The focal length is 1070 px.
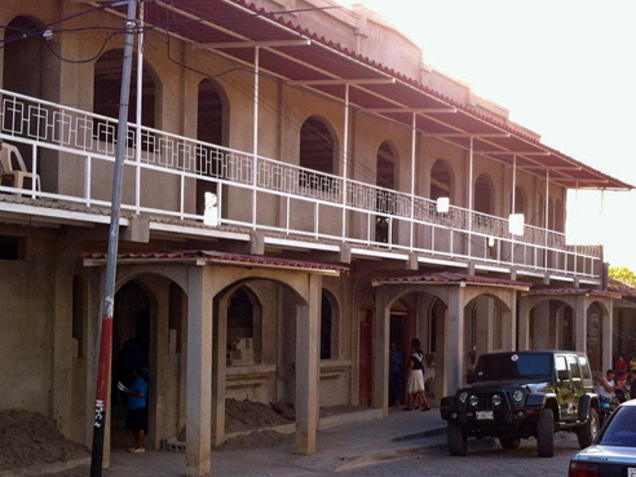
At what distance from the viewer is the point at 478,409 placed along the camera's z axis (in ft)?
57.7

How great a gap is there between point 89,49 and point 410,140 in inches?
433

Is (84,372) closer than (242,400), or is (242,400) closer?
(84,372)

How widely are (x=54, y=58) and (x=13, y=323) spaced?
3.66 meters

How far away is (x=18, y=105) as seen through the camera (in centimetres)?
1483

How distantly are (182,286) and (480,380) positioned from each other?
6.91m

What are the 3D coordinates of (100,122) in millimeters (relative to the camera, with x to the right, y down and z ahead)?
(-3277, -1751, 16339)

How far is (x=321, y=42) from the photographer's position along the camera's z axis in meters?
16.6

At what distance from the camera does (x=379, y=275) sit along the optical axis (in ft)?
74.1

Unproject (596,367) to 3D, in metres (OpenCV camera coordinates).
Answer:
(9.38, 4.35, 35.63)

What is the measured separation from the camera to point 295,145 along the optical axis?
2025 cm

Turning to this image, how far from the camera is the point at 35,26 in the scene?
14837 mm

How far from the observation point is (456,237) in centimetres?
2450

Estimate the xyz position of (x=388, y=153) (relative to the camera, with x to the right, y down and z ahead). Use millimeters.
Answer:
(1649, -1994, 25024)

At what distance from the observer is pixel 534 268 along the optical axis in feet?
90.8

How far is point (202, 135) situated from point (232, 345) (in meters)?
5.21

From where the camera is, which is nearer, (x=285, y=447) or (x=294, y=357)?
(x=285, y=447)

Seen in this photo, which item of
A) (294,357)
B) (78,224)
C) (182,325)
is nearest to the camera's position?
(78,224)

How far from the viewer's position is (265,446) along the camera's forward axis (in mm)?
17854

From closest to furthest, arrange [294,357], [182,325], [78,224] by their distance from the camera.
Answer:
1. [78,224]
2. [182,325]
3. [294,357]

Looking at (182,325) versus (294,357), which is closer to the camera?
(182,325)

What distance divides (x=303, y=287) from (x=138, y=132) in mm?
3846

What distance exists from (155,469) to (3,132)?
5.02 m
